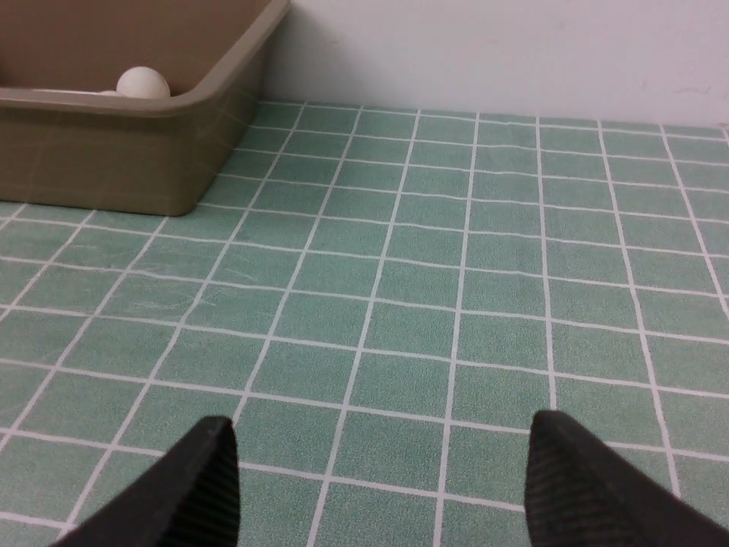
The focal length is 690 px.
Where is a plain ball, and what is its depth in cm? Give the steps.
Location: (143, 84)
Edge pixels: (118, 81), (167, 84)
Size in pixels = sqrt((167 - 118)**2 + (84 - 81)**2) = 49 px
Real size ~ 3.6 cm
Distance from the camera = focal length * real size / size in pixels = 690 * 3.6 / 49 = 50.7 cm
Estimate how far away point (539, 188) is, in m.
0.48
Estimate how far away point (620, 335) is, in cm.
36.4
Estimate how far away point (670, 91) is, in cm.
54.6
